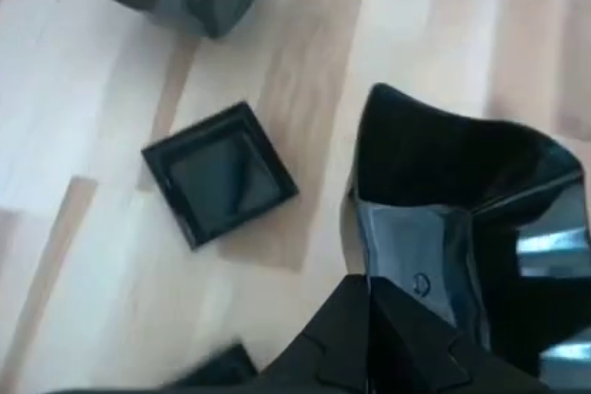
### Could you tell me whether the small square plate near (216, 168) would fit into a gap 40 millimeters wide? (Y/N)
N.

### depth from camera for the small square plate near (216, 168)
25.3 centimeters.

